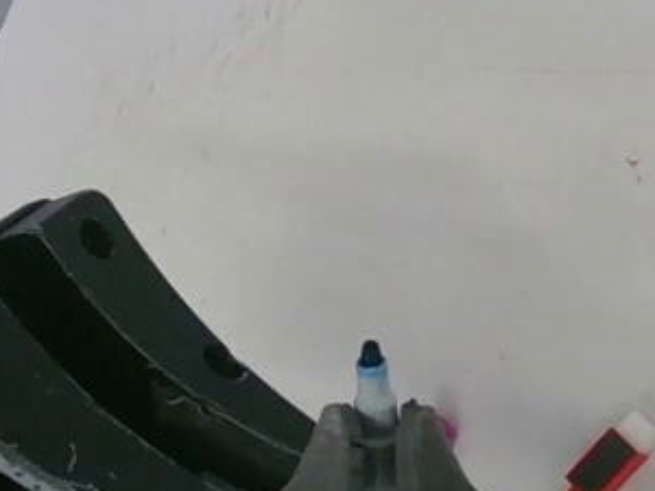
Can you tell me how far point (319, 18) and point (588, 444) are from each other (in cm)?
25.7

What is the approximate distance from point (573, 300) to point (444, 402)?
64mm

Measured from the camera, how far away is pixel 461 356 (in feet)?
1.165

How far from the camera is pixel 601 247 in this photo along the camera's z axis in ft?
1.099

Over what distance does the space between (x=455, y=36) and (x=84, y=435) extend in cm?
30.4

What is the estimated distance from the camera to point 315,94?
0.457 m

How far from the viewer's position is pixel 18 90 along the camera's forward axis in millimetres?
635

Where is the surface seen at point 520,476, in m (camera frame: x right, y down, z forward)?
(0.068, 0.081, 0.323)

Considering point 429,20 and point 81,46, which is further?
point 81,46

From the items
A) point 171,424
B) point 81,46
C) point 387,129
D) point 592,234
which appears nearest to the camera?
point 171,424

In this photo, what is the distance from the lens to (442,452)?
0.388ft

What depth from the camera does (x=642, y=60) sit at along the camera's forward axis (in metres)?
0.351

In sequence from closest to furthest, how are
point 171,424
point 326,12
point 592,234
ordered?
point 171,424
point 592,234
point 326,12

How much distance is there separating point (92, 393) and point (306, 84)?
30.9cm

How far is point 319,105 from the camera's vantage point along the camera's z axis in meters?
0.452

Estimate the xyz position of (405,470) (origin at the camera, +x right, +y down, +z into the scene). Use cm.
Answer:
(0.9, 2.7, 11.1)

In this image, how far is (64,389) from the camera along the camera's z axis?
6.13 inches

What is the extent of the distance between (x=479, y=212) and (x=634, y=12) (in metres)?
0.097

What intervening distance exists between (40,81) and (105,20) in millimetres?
63

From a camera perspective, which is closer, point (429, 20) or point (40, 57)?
point (429, 20)

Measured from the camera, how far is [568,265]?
1.118 ft

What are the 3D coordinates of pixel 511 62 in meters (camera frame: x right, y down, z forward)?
(0.077, -0.075, 0.390)

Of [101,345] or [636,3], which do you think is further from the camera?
[636,3]
